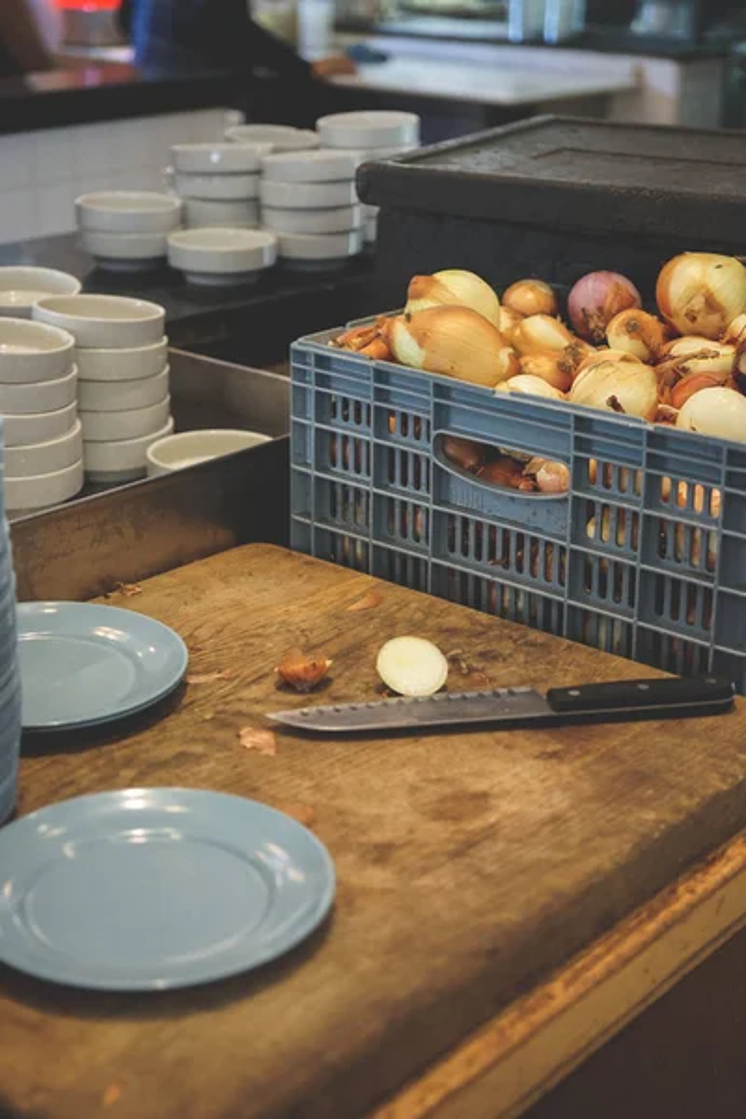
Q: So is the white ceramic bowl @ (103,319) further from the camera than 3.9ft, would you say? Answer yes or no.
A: Yes
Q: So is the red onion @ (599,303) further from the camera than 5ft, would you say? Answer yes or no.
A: Yes
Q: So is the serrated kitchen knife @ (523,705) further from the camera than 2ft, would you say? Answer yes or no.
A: Yes
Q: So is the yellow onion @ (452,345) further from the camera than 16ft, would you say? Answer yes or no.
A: No
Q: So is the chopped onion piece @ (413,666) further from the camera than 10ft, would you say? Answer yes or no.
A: No
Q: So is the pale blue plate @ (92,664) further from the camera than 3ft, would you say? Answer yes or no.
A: Yes
